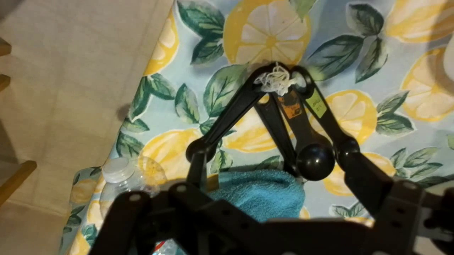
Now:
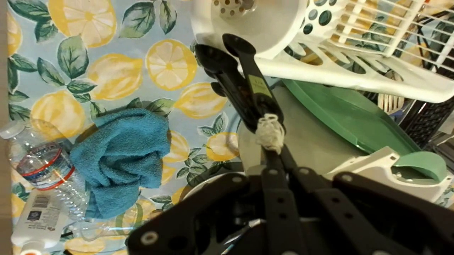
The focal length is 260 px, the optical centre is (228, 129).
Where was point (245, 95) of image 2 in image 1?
moved
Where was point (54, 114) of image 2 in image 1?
[169, 155]
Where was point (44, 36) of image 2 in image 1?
[202, 58]
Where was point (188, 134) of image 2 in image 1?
[316, 210]
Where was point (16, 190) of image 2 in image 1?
[86, 231]
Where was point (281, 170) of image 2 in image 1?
on the gripper
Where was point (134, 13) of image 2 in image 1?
[332, 48]
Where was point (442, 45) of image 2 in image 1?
out of view
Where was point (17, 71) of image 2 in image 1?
[151, 95]
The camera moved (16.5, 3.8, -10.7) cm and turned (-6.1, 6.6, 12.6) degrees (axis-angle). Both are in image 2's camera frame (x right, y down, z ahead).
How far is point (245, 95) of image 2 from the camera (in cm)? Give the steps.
In image 1: it moved, so can't triangulate
Estimated depth ≈ 18.7 cm
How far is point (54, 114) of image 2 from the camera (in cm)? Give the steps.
In image 1: (169, 155)
Lens distortion: small
Without the rotation = (169, 155) rotated by (6.1, -6.6, -12.6) degrees = (142, 144)
Disparity in x = 142 - 54 = 88 px
Pixels from centre = 142 - 228 = -86 px
Depth = (focal length · move right - pixels from centre · move ahead) / disparity = (260 · 16.5 - (-86) · (-10.7)) / 88 = (4290 - 920.2) / 88 = 3369.8 / 88 = 38.3 cm
